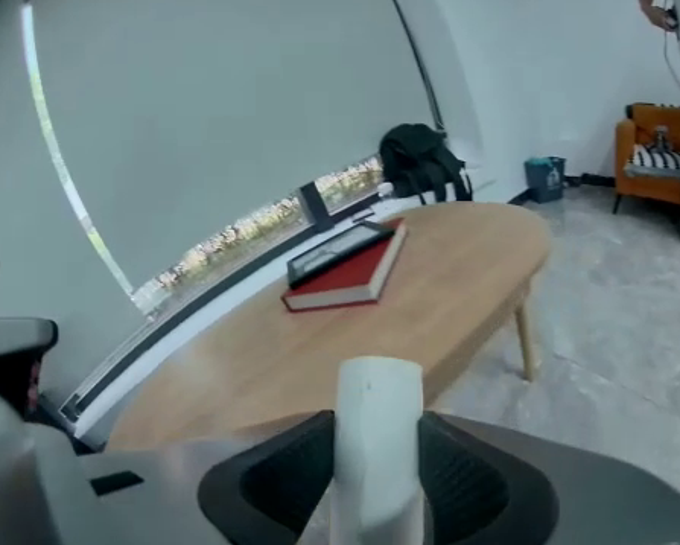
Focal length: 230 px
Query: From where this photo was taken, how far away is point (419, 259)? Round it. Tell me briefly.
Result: The camera sees point (419, 259) at a depth of 14 inches.
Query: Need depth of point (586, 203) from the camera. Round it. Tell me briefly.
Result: The camera sees point (586, 203) at a depth of 39 inches.
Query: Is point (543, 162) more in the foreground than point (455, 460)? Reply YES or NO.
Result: NO
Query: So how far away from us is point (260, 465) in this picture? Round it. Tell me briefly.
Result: In camera coordinates, point (260, 465) has a depth of 2 inches.
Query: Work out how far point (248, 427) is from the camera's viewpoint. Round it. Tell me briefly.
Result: Measured from the camera, point (248, 427) is 8 inches away.
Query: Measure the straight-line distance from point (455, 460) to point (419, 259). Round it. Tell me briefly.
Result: The Euclidean distance from point (455, 460) to point (419, 259) measures 13 inches.
